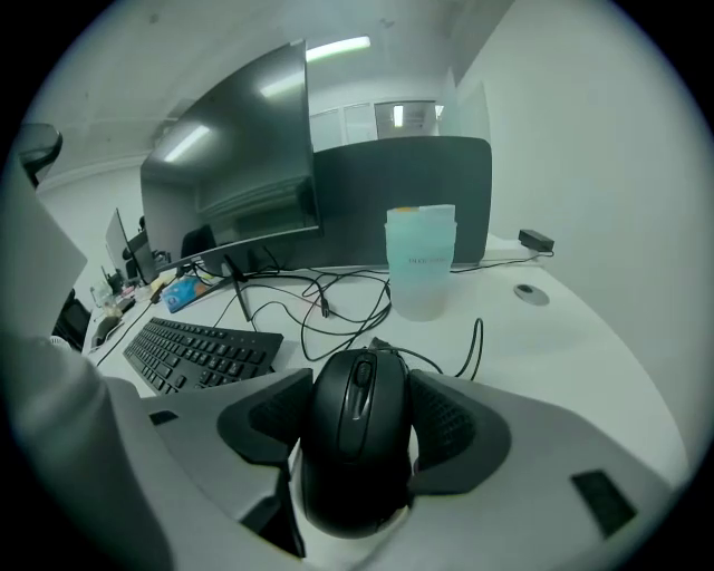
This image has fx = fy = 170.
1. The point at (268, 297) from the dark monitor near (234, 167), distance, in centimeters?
30.0
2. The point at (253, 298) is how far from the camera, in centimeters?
40.5
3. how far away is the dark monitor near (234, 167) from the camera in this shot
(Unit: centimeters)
23.6
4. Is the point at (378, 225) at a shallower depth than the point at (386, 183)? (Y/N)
N.
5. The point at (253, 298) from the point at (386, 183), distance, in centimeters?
42.3
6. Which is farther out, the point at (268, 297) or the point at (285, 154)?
point at (268, 297)
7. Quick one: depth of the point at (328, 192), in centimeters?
32.2
